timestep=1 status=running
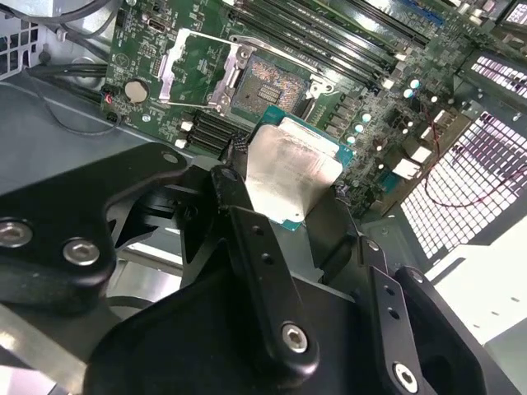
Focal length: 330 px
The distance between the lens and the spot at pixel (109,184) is 8.0 centimeters.
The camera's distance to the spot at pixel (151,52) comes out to 28.5 centimeters.
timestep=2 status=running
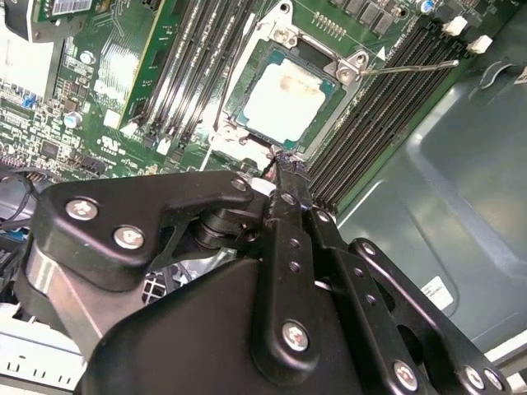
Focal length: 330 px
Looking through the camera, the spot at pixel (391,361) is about 6.7 centimeters away.
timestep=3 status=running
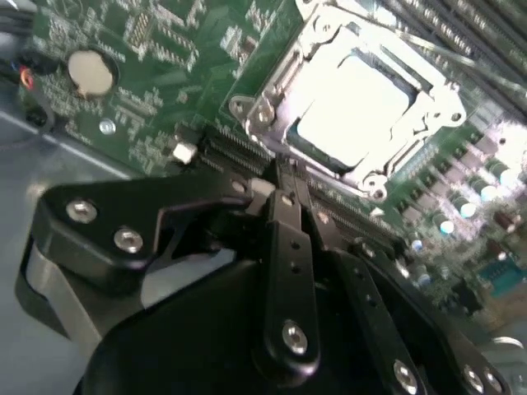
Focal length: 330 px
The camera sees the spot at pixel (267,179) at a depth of 14.9 centimeters.
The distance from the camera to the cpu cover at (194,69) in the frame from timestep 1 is 29.3 centimeters.
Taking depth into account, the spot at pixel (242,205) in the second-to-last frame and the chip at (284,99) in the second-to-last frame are 11.9 centimeters apart.
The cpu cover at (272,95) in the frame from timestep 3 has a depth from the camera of 15.4 centimeters.
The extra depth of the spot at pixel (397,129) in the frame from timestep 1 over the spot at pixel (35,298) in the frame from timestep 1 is 26.4 centimeters.
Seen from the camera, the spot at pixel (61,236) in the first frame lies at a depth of 6.1 centimeters.
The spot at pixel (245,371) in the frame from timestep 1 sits 6.0 centimeters from the camera.
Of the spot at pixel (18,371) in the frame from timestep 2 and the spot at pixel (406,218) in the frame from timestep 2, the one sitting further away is the spot at pixel (18,371) in the frame from timestep 2.
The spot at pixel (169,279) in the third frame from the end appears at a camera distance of 40.3 centimeters.
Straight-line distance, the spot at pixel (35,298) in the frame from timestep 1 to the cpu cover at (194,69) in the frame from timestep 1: 27.3 centimeters.
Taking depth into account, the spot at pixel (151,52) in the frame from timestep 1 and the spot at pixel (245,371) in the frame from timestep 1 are 29.1 centimeters apart.
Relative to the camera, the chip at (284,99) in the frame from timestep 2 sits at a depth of 20.8 centimeters.
